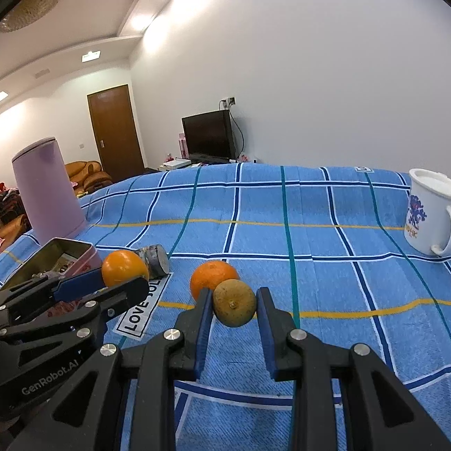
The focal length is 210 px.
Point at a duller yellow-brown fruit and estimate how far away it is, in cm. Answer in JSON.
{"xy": [234, 303], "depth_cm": 10.9}
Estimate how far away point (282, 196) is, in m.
0.331
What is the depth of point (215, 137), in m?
1.763
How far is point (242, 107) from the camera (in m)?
1.536
